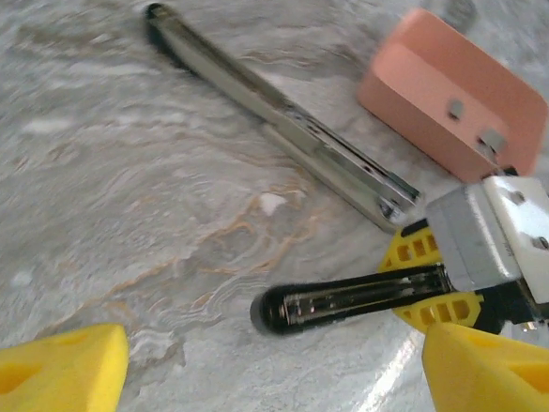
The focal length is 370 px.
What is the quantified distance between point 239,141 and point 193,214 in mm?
78

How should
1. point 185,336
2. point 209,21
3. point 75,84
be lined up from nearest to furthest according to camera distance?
point 185,336
point 75,84
point 209,21

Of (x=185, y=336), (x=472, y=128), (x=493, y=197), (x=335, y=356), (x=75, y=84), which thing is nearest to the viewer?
(x=493, y=197)

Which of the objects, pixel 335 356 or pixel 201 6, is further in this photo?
pixel 201 6

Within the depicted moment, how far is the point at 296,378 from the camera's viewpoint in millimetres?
255

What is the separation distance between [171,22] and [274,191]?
0.546ft

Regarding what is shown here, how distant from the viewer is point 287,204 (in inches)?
11.97

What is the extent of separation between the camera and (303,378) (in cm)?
25.6

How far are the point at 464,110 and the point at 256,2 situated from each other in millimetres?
254

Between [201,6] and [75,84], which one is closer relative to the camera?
[75,84]

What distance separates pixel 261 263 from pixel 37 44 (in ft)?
0.832

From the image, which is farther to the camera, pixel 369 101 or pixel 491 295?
pixel 369 101

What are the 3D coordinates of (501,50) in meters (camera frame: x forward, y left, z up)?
(0.477, -0.295, 0.202)

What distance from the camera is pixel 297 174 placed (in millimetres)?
317

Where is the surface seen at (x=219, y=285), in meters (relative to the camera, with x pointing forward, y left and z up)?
(0.264, 0.040, -0.057)

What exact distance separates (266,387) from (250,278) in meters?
0.074

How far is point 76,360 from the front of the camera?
0.071m

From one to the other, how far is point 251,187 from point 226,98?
8.8 cm

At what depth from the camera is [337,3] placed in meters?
0.420

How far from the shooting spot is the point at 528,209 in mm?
151

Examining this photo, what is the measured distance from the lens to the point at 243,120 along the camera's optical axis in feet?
1.059

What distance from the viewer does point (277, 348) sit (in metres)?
0.259

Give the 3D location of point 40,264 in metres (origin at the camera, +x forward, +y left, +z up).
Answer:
(0.236, 0.152, -0.038)
